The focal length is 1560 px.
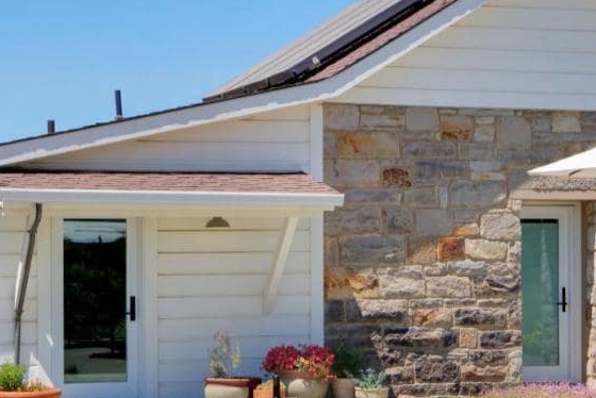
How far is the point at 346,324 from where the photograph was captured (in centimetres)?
1734

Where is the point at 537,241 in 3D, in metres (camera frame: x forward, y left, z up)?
(18.62, -2.88, -0.50)

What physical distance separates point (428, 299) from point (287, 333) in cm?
168

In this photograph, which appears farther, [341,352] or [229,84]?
[229,84]

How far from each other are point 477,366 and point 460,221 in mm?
1674

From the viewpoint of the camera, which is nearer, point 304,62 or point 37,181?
point 37,181

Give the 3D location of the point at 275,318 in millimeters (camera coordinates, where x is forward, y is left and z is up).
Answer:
(17120, 251, -1313)

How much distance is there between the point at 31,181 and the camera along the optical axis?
1563 cm

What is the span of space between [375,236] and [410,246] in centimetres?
42

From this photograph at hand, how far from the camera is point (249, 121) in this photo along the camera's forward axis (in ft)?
56.4

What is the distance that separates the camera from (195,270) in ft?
55.5

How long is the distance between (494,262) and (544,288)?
1.17m

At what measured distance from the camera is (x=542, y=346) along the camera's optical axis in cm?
1864

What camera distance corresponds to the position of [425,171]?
1757 centimetres

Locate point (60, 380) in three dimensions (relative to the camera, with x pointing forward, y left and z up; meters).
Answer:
(16.40, 2.48, -1.90)

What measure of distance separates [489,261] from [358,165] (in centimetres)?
190

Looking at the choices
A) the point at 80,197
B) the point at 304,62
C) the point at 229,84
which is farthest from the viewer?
the point at 229,84

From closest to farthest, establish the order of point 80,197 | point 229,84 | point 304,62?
point 80,197 → point 304,62 → point 229,84

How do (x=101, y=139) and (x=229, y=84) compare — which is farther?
(x=229, y=84)

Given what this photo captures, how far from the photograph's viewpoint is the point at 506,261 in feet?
58.6

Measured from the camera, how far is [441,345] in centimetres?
1760

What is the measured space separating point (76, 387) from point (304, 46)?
8095 millimetres

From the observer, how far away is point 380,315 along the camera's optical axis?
57.3 ft
